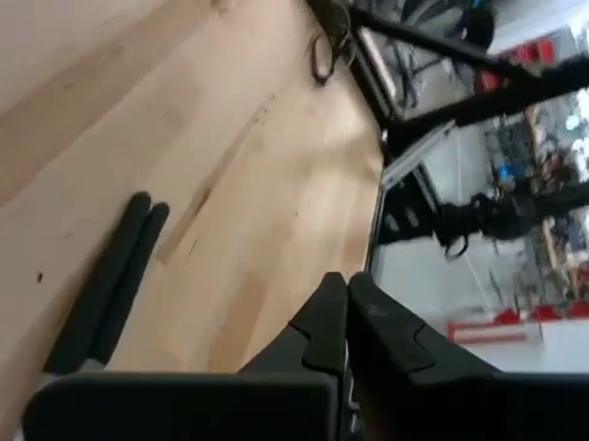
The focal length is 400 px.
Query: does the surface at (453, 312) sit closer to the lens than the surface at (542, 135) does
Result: Yes
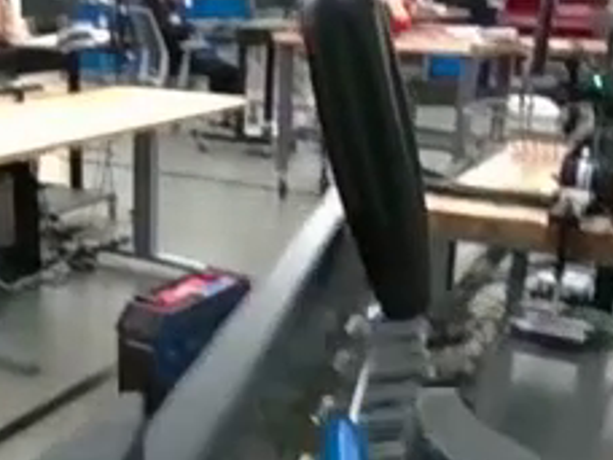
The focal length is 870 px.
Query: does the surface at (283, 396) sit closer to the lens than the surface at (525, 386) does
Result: Yes
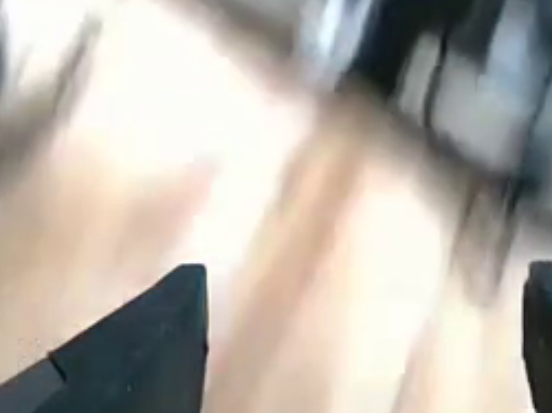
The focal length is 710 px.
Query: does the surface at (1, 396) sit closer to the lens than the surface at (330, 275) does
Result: Yes
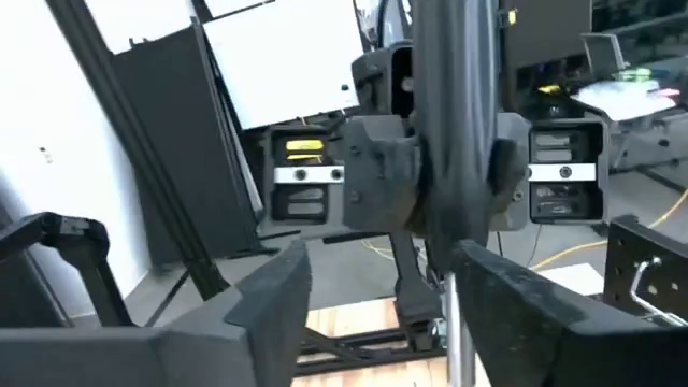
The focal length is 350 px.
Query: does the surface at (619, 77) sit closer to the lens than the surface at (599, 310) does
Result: No
